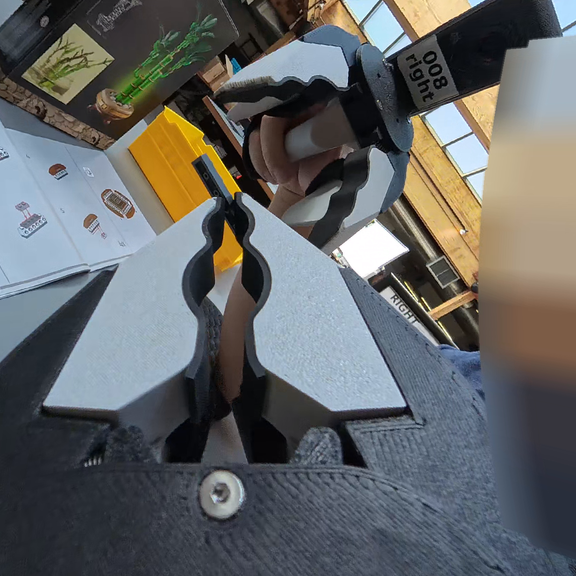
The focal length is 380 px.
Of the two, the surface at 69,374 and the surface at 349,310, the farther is the surface at 349,310.
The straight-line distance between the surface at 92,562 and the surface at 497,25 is 27 cm.
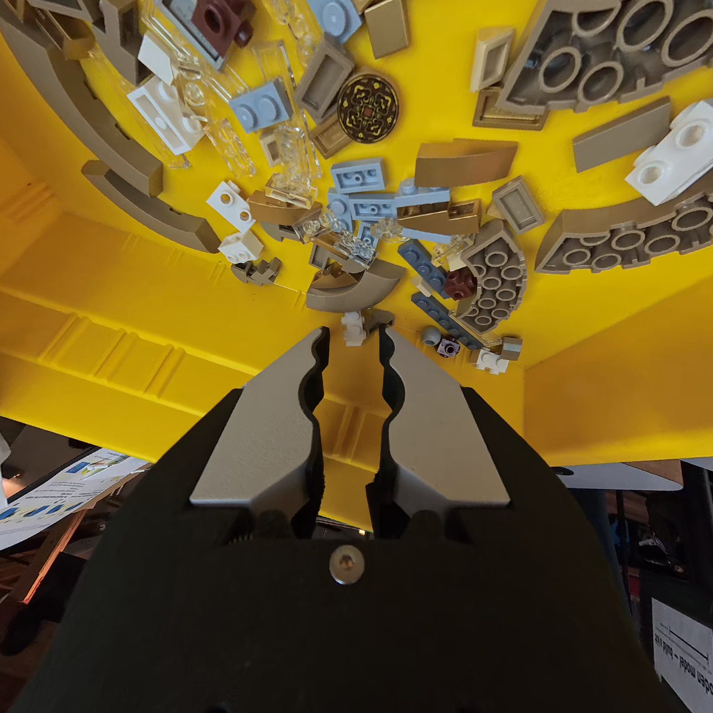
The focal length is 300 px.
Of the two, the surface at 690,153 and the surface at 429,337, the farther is the surface at 429,337.
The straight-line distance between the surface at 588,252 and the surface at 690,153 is 3 cm.
